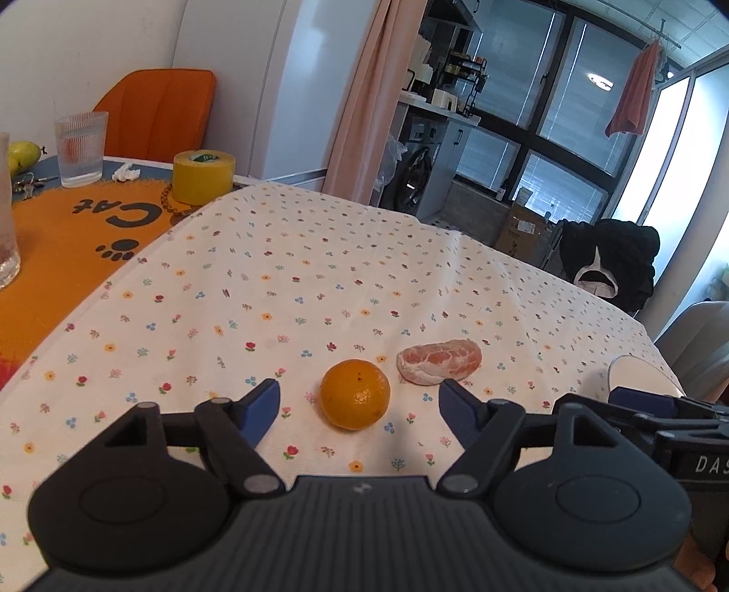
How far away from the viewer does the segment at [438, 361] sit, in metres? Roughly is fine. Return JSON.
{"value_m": 0.22}
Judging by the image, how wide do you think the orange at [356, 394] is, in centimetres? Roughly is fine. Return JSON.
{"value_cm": 4}
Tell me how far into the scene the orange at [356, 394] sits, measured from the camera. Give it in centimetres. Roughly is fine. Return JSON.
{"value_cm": 17}
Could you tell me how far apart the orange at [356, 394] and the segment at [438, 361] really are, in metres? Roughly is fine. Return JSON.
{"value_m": 0.07}
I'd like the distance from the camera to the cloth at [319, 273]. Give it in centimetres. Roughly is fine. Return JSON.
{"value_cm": 30}
